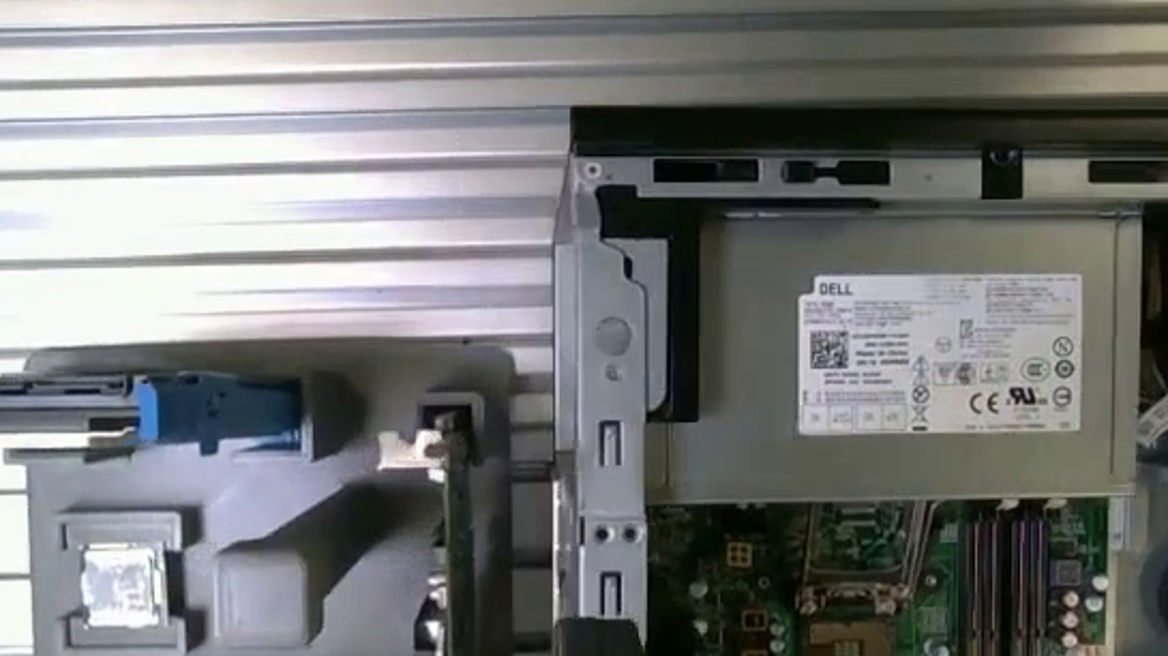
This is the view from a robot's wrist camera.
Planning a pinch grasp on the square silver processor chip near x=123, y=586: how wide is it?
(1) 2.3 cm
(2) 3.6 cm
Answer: 2
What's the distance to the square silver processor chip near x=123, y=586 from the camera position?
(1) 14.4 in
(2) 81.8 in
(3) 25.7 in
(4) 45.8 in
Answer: 1
